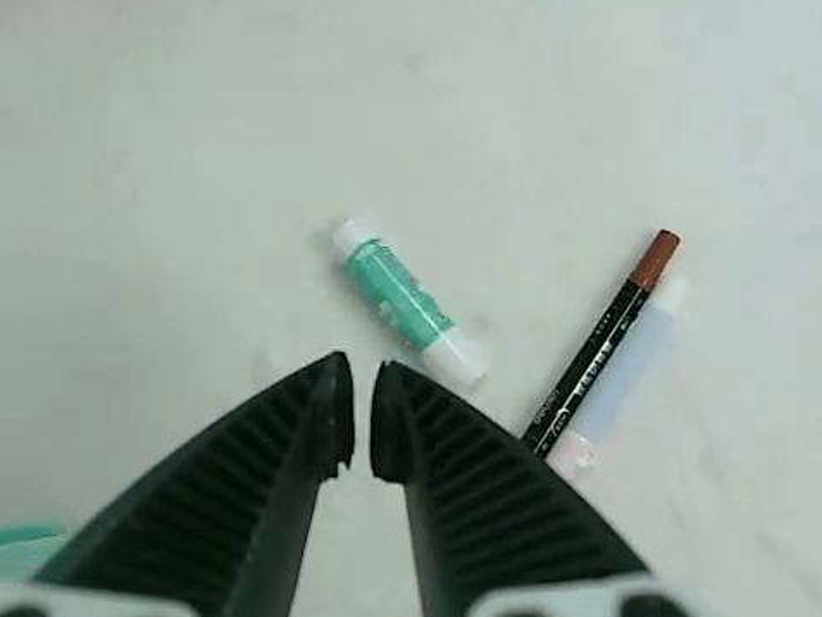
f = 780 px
<question>Quick one: depth of the green glue stick?</question>
<answer>30.9cm</answer>
<question>From this photo, how wide is the green glue stick?</question>
<answer>2.0cm</answer>
<question>need distance the dark pencil at x=621, y=312 to the green glue stick at x=454, y=359</question>
<answer>6.7cm</answer>
<question>How far off is the dark pencil from whoever took this picture?</question>
<answer>30.4cm</answer>
<question>Next: overall length of the green glue stick.</question>
<answer>8.6cm</answer>
